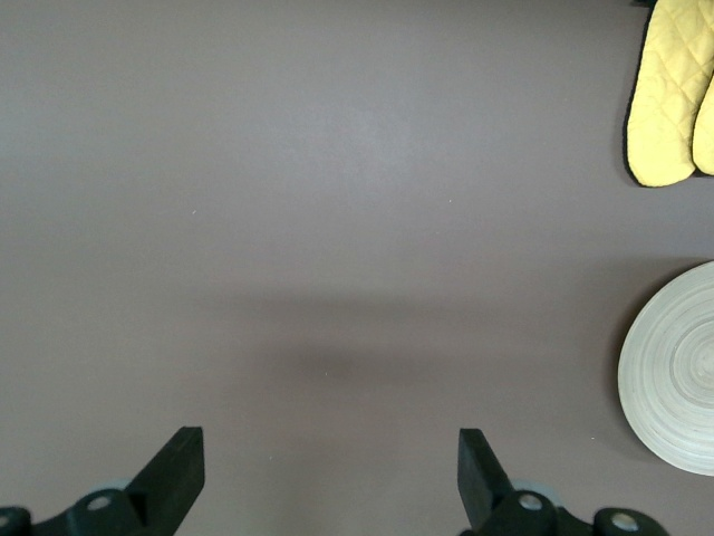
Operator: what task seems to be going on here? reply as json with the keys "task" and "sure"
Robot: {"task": "unclear, the open gripper is above a mostly bare surface, maybe about to pick something up", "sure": false}
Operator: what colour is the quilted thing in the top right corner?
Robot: it's yellow with a black edge.
Operator: What's the range from the camera to the spot @ (671, 102) (centimetres)?
Robot: 52.4 centimetres
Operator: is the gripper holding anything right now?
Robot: no, it's empty
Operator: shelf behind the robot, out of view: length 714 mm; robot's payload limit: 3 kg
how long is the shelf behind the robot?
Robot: 714 mm
